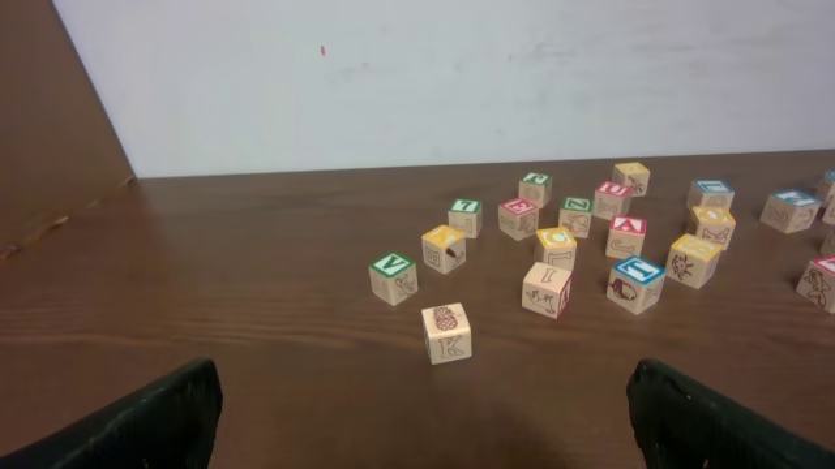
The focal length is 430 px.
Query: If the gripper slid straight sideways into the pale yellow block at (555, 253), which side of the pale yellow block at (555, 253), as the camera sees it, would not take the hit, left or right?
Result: right
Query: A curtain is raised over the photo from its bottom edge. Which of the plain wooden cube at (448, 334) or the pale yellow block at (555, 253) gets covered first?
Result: the plain wooden cube
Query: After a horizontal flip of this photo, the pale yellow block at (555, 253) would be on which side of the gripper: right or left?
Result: left
